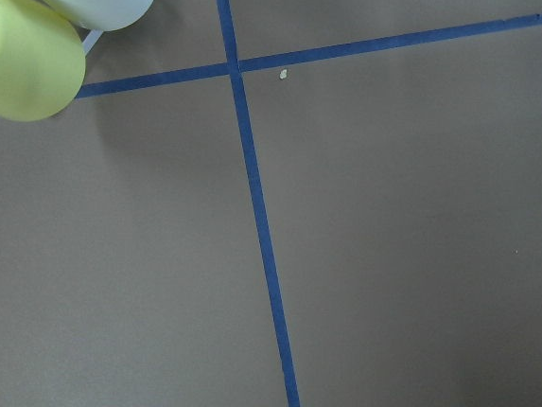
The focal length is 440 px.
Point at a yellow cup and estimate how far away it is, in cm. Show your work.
Position in the image: (41, 63)
Edge pixels: (40, 4), (40, 118)
Size in the image = 118 - 4 = 114 px
True size ~ 6.7 cm
Depth = focal length * true size / size in the image = 440 * 6.7 / 114 = 25.9 cm
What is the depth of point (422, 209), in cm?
38.4
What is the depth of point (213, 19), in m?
0.362
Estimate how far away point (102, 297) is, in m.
0.369
